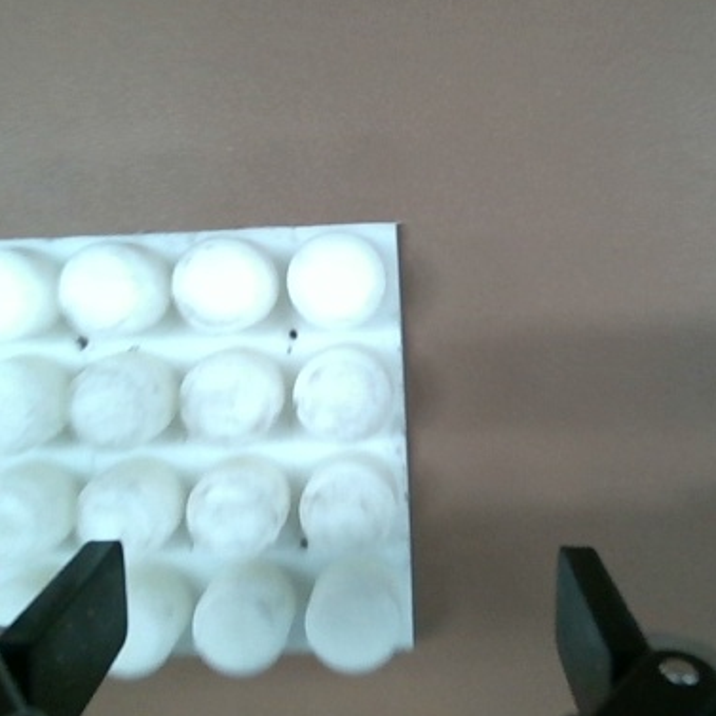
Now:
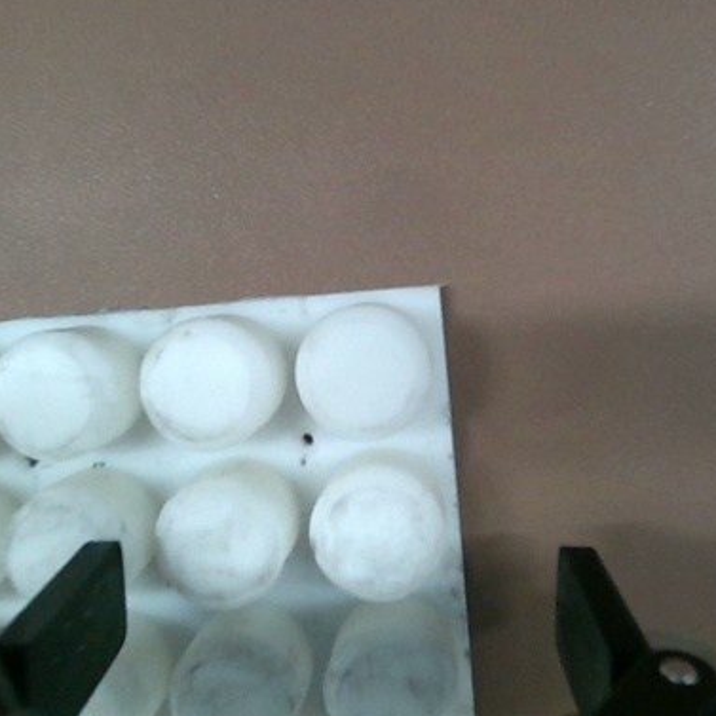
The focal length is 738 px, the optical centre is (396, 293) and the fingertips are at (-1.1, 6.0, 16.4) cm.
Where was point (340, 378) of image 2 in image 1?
[319, 283]
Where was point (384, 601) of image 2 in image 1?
[344, 443]
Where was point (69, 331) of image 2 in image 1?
[117, 244]
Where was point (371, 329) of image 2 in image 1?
[343, 249]
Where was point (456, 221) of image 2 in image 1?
[411, 175]
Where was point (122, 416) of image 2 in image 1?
[157, 308]
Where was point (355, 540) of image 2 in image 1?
[326, 400]
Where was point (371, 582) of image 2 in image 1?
[336, 431]
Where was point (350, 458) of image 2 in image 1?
[324, 347]
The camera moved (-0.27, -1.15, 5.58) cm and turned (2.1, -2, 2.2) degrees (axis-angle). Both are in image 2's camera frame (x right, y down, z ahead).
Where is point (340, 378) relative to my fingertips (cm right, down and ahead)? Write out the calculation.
Match in image 1: (319, 283)
Lens distortion: small
Without the rotation = (319, 283) rotated by (-2.1, 2, -2.2) degrees = (345, 313)
Shift in y = 313 - 378 = -65 px
Pixels from centre = 313 - 293 = 20 px
Depth = (focal length * move down - pixels from centre * move ahead) / shift = (738 * (-1.15) - 20 * 5.58) / (-65) = (-848.7 - 111.6) / (-65) = -960.3 / (-65) = 14.8 cm
Right of the camera = (x - centre x) * depth / focal length = (340 - 396) * 14.8 / 738 = -1.1 cm
Down from the camera = (y - centre y) * depth / focal length = (378 - 293) * 14.8 / 738 = 1.7 cm
Offset = (right, down, depth) - fingertips = (-1.1, 1.7, 14.8) - (-1.1, 6.0, 16.4) = (0.0, -4.3, -1.6) cm
Between the fingers? no
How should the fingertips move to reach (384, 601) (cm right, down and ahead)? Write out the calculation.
Match in image 1: (344, 443)
Lens distortion: small
Without the rotation = (344, 443) rotated by (-2.1, 2, -2.2) degrees = (376, 473)
Shift in y = 473 - 601 = -128 px
Pixels from centre = 473 - 293 = 180 px
Depth = (focal length * move down - pixels from centre * move ahead) / shift = (738 * (-1.15) - 180 * 5.58) / (-128) = (-848.7 - 1004.4) / (-128) = -1853.1 / (-128) = 14.5 cm
Right of the camera = (x - centre x) * depth / focal length = (384 - 396) * 14.5 / 738 = -0.2 cm
Down from the camera = (y - centre y) * depth / focal length = (601 - 293) * 14.5 / 738 = 6.1 cm
Offset = (right, down, depth) - fingertips = (-0.2, 6.1, 14.5) - (-1.1, 6.0, 16.4) = (0.9, 0.1, -1.9) cm
Between the fingers? yes
